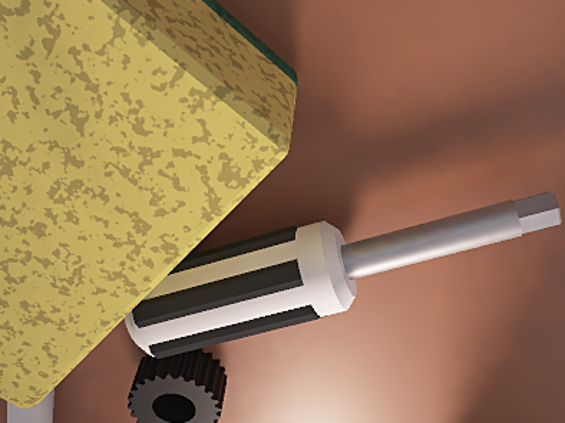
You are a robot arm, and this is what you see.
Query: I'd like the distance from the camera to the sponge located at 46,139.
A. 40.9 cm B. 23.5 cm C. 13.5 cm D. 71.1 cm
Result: C. 13.5 cm
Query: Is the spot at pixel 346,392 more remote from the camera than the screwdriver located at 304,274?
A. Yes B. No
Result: A. Yes
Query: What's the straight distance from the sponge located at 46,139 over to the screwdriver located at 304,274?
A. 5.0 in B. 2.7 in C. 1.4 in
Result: B. 2.7 in
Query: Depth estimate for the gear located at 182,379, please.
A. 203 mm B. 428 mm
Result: A. 203 mm
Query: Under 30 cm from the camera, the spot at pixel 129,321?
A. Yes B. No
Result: A. Yes
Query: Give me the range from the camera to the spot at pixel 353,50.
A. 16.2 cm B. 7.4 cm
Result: A. 16.2 cm
